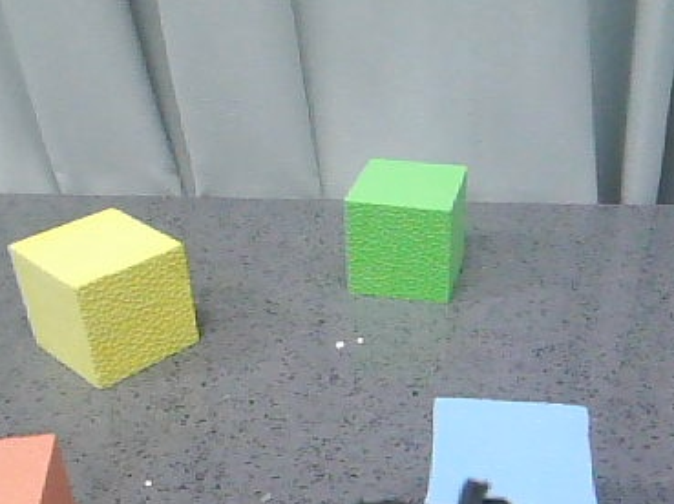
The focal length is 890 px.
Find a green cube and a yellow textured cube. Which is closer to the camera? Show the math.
Green cube: pixel (406, 207), depth ≈ 49.1 cm
Yellow textured cube: pixel (105, 285), depth ≈ 42.8 cm
Comparison: 42.8 < 49.1
Closer: yellow textured cube
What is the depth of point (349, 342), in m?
0.49
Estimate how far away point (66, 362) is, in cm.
46.4
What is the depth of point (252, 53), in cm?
57.5
